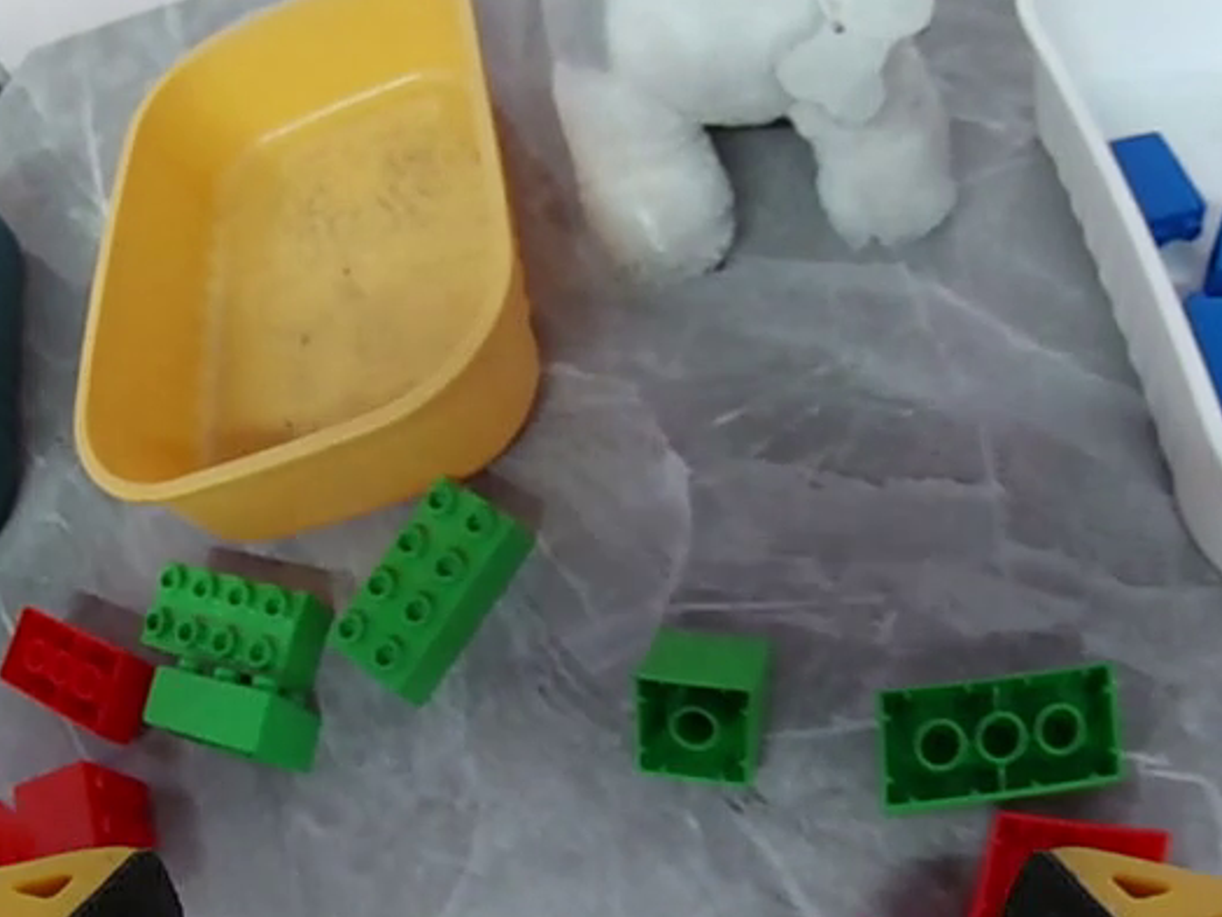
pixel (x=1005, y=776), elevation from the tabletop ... 1.8 cm
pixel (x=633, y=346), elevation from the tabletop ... 0.0 cm
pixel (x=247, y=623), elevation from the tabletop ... 2.0 cm
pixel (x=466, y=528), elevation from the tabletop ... 2.2 cm
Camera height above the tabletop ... 27.0 cm
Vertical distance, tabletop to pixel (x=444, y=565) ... 2.0 cm
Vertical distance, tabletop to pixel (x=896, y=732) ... 1.8 cm
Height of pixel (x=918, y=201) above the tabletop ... 2.1 cm
